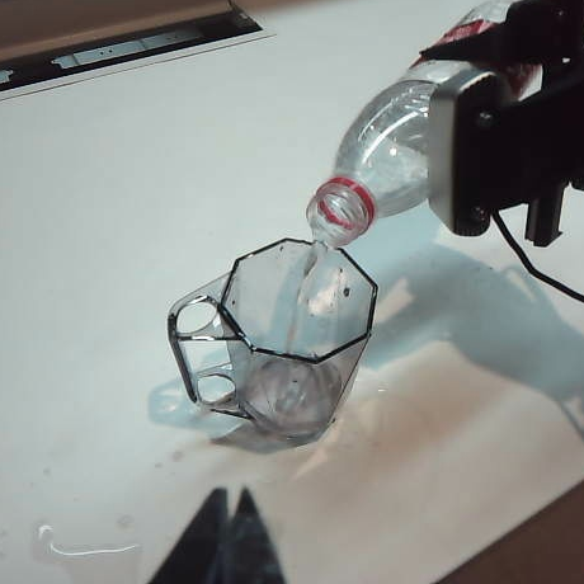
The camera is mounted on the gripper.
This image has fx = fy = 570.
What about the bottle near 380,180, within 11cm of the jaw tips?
No.
